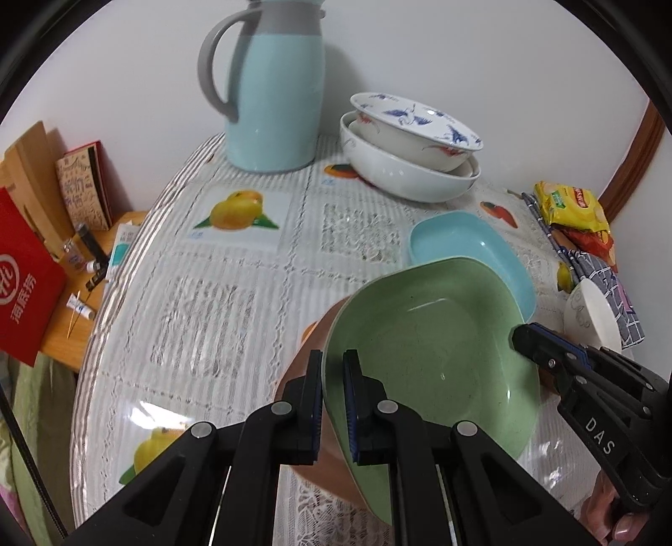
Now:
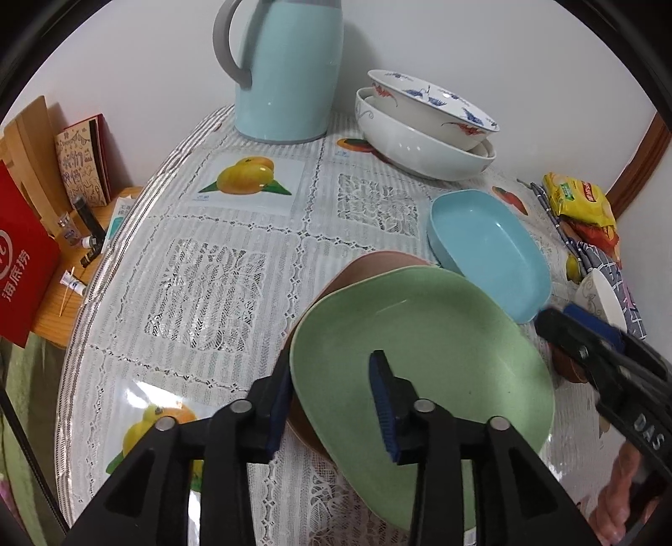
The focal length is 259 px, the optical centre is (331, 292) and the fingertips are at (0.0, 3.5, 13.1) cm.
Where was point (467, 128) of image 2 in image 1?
[448, 150]
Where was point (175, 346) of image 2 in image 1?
[177, 374]
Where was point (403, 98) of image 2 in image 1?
[384, 125]
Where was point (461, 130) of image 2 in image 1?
[443, 153]
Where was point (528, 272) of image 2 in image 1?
[512, 288]
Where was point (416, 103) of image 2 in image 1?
[396, 130]
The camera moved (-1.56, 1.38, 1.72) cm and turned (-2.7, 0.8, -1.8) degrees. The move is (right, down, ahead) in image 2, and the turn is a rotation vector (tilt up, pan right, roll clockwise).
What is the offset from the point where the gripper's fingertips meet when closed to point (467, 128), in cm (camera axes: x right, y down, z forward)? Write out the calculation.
In image 1: (448, 150)
Lens distortion: too large to triangulate
Depth: about 19.9 cm
Right of the camera: about 14.0 cm
Down from the camera: about -16.9 cm
From the fingertips = (right, down, depth) - fingertips = (14.0, -16.9, 19.9) - (0.0, 3.5, 13.1) = (14.0, -20.4, 6.8) cm
Is that point where the fingertips would close? no
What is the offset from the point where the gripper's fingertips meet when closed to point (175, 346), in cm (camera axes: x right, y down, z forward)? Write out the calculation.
In image 1: (177, 374)
Lens distortion: too large to triangulate
Depth: about 13.8 cm
Right of the camera: about -9.8 cm
Down from the camera: about 3.4 cm
From the fingertips = (right, down, depth) - fingertips = (-9.8, 3.4, 13.8) - (0.0, 3.5, 13.1) = (-9.8, -0.1, 0.7) cm
Is that point where the fingertips would close? no
